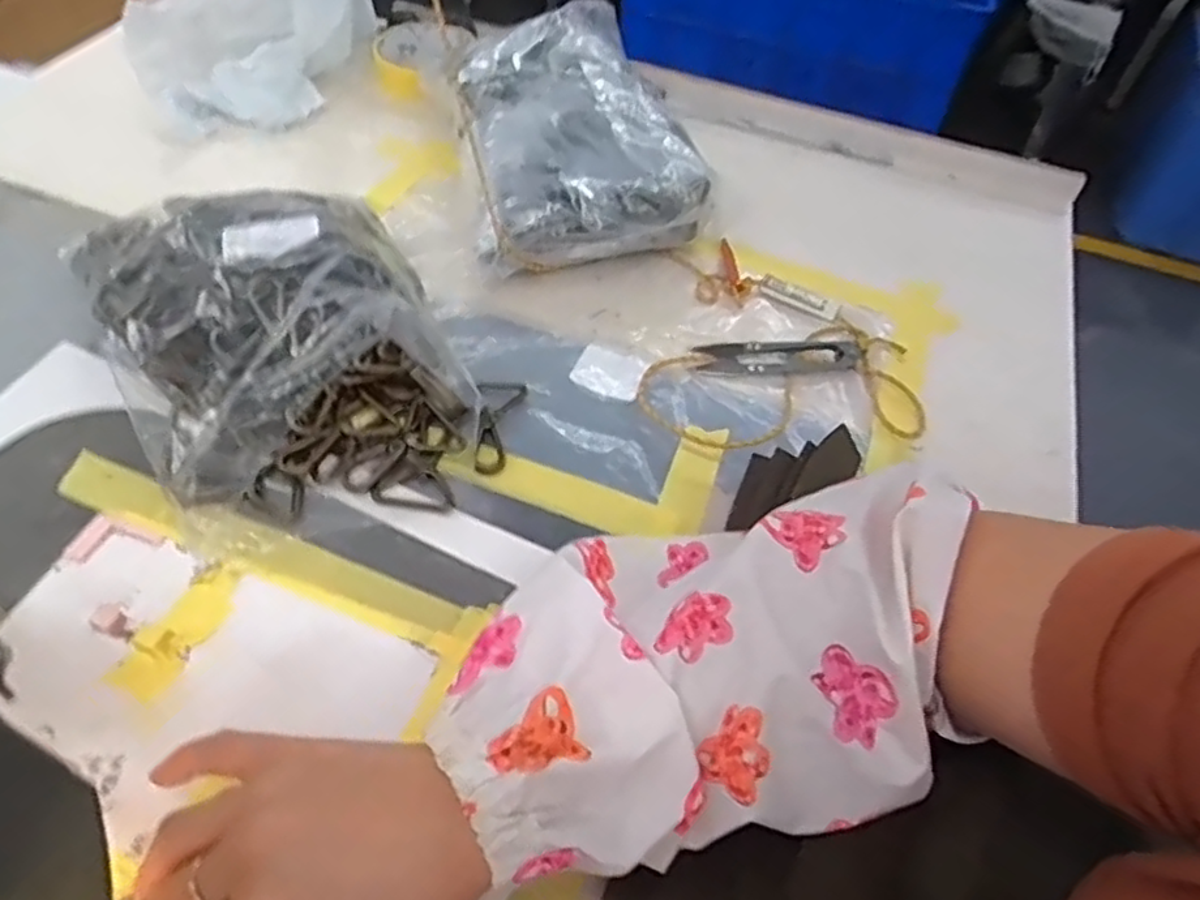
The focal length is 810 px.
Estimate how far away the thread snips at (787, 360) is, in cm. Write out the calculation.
Edges: (692, 352), (862, 349)
Real span: about 10.3 cm
Span in the image = sqrt((862 - 692)^2 + (352 - 349)^2) = 170 px
Distance from the camera = focal length * real span / span in the image = 810 * 10.3 / 170 = 49.1 cm
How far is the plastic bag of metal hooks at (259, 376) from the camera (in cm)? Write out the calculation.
Edges: (68, 251), (500, 471)
Real span: about 25.8 cm
Span in the image = sqrt((500 - 68)^2 + (471 - 251)^2) = 485 px
Distance from the camera = focal length * real span / span in the image = 810 * 25.8 / 485 = 43.1 cm
